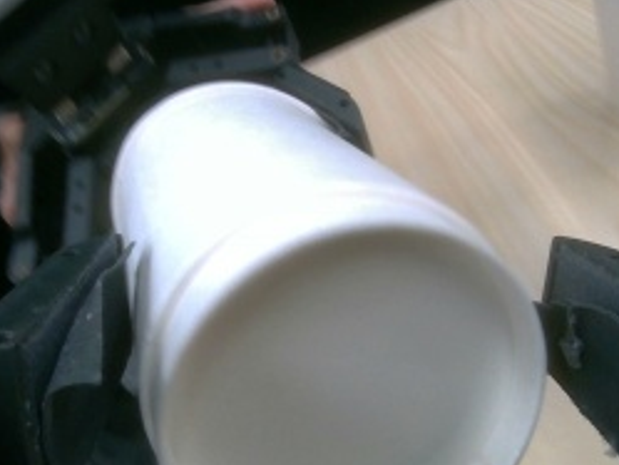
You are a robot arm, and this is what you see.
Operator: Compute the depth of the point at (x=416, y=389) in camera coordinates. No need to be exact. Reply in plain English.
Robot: Its depth is about 0.07 metres.
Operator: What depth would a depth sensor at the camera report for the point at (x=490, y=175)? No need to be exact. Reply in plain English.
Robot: 0.30 metres or so.
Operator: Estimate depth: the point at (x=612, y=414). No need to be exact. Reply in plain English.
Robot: Its depth is about 0.08 metres.
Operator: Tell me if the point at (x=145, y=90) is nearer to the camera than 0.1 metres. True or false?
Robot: False
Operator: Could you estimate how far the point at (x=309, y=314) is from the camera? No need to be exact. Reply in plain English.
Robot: Looks like 0.07 metres.
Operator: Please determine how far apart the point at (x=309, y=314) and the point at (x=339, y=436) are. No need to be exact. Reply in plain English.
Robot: About 0.02 metres, straight-line.
